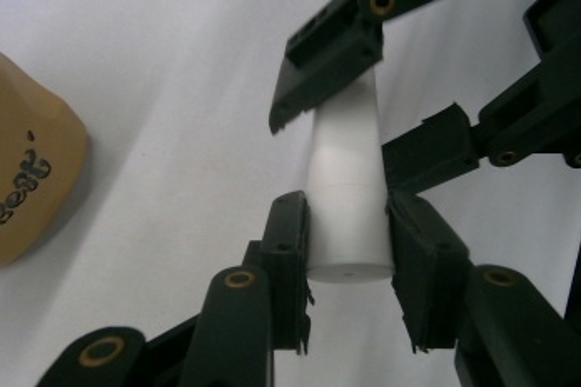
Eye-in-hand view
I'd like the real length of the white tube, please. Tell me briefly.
Best guess, 1.9 in.

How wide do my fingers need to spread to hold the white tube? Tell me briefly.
Around 0.7 in, I'd say.

